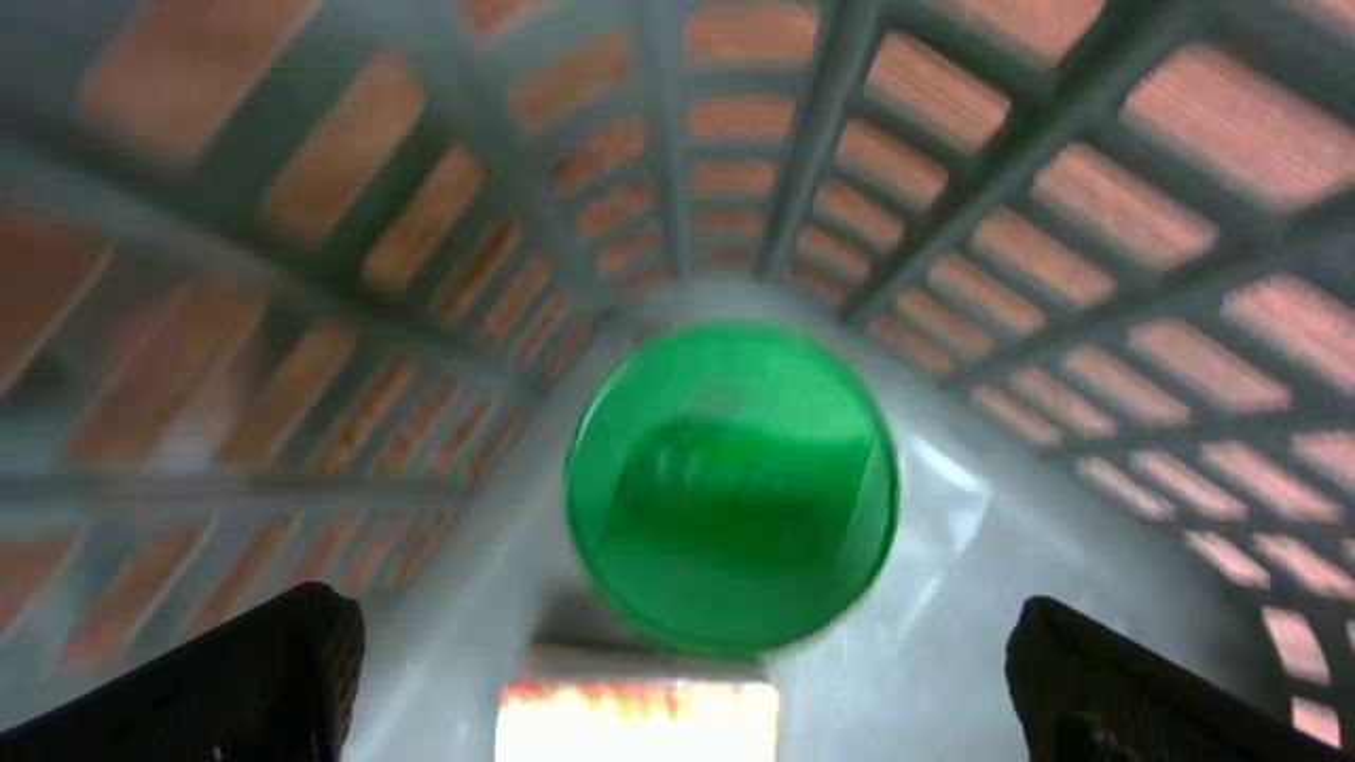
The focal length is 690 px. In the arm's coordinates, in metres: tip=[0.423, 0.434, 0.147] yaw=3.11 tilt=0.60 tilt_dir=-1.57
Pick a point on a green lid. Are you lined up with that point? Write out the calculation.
Green lid: pixel (731, 473)
Going straight down, the gripper lands at: (679, 581)
Offset right in the image ≈ 0.010 m
Offset up in the image ≈ 0.021 m
Image right, in the arm's axes = (cos(yaw), sin(yaw)) = (cos(3.11), sin(3.11)) = (-1.000, 0.032)
Image up, in the arm's axes = (-sin(yaw), cos(yaw)) = (-0.032, -1.000)
Move = offset right × image right + offset up × image up = 0.010 × (-1.000, 0.032) + 0.021 × (-0.032, -1.000) = (-0.011, -0.021) m
Target = tip + move = (0.423, 0.434) + (-0.011, -0.021) = (0.412, 0.413) m
Distance to move = √((-0.011)² + (-0.021)²) = 0.024 m
Lined up (within 0.02 m)? 0.024 ≥ 0.02, so no
